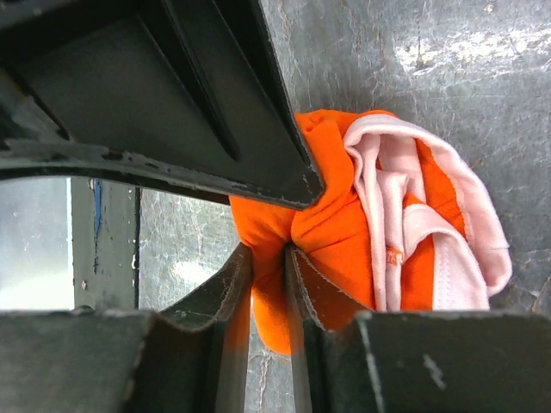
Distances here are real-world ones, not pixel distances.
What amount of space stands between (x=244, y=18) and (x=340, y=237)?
0.255 ft

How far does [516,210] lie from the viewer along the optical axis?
11.7 cm

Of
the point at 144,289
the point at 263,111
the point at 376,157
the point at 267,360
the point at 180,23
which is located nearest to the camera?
the point at 180,23

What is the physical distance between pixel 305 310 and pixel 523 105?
0.10m

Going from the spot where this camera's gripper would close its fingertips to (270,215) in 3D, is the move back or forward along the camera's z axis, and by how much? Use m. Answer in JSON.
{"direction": "back", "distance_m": 0.018}

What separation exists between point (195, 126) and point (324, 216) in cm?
5.7

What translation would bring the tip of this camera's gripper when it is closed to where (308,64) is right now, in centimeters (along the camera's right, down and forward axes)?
(1.9, -9.0, 1.3)

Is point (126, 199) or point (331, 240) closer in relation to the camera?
point (331, 240)

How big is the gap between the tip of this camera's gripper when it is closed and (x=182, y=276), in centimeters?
11.3

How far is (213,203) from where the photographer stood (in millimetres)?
213

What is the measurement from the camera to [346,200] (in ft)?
0.41

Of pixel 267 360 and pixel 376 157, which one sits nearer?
pixel 376 157

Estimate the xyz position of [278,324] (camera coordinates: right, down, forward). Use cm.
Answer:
(0.2, 4.9, 14.0)

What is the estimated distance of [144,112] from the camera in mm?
85

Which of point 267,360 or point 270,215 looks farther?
point 267,360

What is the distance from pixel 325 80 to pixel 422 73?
1.70 inches

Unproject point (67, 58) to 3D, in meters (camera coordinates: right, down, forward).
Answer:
(-0.046, -0.033, 0.075)

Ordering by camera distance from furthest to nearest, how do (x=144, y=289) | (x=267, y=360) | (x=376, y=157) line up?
(x=144, y=289) → (x=267, y=360) → (x=376, y=157)

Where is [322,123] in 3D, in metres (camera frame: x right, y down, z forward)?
(0.018, -0.030, 0.122)

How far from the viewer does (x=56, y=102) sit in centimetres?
7.4

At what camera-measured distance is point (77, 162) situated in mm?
73

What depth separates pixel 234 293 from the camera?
9.1 centimetres

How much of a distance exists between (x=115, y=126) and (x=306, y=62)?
0.360ft

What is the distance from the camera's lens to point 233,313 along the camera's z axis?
0.256ft

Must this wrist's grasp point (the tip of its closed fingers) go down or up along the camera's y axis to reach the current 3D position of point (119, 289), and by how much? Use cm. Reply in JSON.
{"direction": "down", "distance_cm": 5.2}

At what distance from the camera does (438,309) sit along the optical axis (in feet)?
0.38

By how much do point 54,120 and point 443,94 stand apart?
12.7 centimetres
